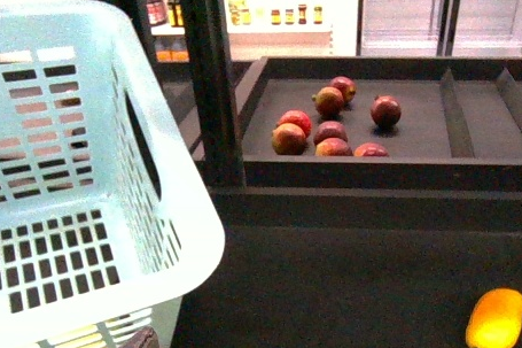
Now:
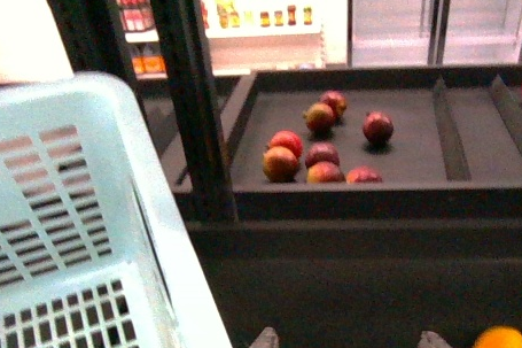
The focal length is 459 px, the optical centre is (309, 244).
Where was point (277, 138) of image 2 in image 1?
[286, 116]
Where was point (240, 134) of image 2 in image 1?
[250, 115]
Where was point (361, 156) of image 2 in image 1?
[369, 137]
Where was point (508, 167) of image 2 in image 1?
[513, 149]
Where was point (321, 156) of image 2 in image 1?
[330, 133]
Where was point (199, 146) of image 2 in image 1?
[212, 109]
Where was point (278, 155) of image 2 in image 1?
[287, 130]
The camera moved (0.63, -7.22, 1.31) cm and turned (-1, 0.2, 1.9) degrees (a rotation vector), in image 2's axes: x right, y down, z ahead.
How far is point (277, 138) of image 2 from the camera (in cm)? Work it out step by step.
Match in image 1: (286, 116)
Lens distortion: small
Without the rotation = (286, 116) rotated by (1, -0.2, -1.9) degrees = (280, 108)
Disparity in y = 108 − 138 = -30 px
Pixels from centre = 108 − 244 = -136 px
Depth = (focal length × move down − pixels from centre × move ahead) ÷ disparity = (459 × (-7.22) − (-136) × 1.31) ÷ (-30) = (-3313.98 − (-178.16)) ÷ (-30) = -3135.82 ÷ (-30) = 104.5 cm
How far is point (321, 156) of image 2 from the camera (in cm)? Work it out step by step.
Match in image 1: (330, 133)
Lens distortion: small
Without the rotation = (330, 133) rotated by (1, -0.2, -1.9) degrees = (325, 124)
Disparity in y = 124 − 156 = -32 px
Pixels from centre = 124 − 244 = -120 px
Depth = (focal length × move down − pixels from centre × move ahead) ÷ disparity = (459 × (-7.22) − (-120) × 1.31) ÷ (-32) = (-3313.98 − (-157.2)) ÷ (-32) = -3156.78 ÷ (-32) = 98.6 cm
